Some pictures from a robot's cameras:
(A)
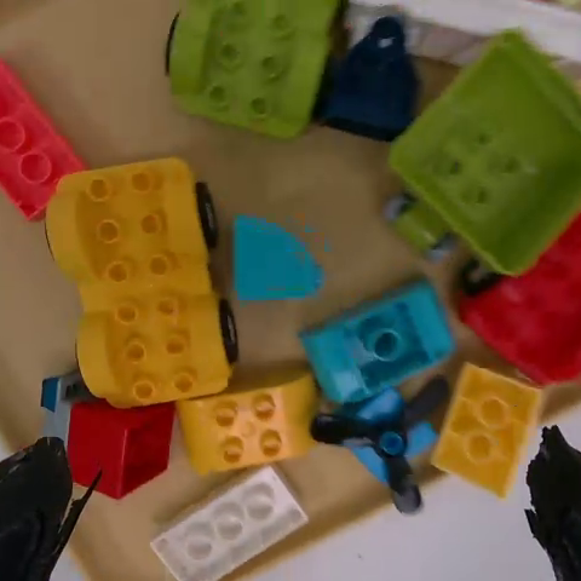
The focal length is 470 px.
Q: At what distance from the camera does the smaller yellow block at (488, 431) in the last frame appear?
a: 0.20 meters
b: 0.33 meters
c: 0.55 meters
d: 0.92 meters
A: a: 0.20 meters
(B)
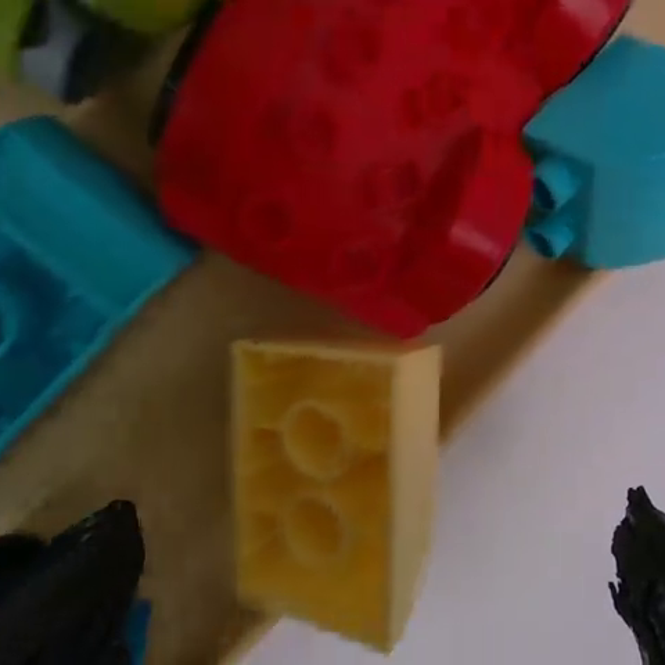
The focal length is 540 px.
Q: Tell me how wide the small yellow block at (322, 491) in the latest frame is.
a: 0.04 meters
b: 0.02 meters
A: a: 0.04 meters
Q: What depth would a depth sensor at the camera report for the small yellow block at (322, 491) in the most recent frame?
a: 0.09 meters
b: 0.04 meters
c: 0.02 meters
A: a: 0.09 meters
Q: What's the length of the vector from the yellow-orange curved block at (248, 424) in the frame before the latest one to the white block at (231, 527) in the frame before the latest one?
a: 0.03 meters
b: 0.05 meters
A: b: 0.05 meters
